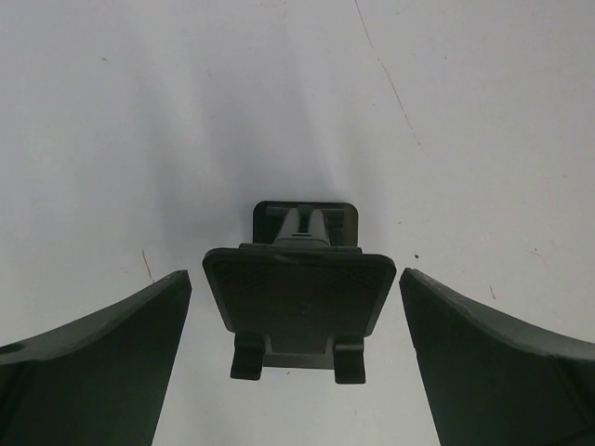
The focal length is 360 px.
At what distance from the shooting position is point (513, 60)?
0.237 meters

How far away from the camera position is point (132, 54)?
24.7cm

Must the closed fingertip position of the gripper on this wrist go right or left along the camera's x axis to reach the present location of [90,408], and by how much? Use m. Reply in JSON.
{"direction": "left", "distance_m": 0.044}

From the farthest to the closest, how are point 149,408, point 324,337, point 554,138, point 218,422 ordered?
point 218,422 → point 554,138 → point 324,337 → point 149,408

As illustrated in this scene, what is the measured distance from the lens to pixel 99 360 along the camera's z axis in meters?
0.083

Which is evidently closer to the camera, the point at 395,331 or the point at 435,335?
the point at 435,335

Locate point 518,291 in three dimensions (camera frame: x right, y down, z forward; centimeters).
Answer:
(15.0, 4.5, 24.9)

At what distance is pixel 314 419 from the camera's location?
263 mm

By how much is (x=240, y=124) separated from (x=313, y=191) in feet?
0.224

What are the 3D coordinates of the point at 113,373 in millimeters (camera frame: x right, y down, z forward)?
(-46, 36, 88)

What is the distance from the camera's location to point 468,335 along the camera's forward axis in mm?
90

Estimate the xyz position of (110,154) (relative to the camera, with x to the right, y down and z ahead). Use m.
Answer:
(-0.134, -0.050, 0.253)

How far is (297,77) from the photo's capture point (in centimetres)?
24.4

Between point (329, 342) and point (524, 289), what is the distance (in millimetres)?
158

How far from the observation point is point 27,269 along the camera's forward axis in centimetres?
26.3

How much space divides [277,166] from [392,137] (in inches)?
3.17

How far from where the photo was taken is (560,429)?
62 millimetres

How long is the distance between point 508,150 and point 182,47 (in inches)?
9.08

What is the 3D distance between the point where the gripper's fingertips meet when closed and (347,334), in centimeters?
4.6

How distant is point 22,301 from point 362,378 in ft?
0.822

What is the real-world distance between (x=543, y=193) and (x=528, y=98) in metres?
0.064

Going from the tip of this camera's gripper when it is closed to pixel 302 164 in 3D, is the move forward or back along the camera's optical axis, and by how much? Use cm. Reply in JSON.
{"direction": "forward", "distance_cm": 9.9}

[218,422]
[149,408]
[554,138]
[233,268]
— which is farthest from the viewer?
[218,422]

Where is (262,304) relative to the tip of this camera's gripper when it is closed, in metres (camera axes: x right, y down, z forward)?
(-0.014, 0.015, 0.000)

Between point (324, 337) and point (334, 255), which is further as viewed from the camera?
point (324, 337)

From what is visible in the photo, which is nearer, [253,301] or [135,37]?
[253,301]

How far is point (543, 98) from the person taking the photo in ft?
0.782
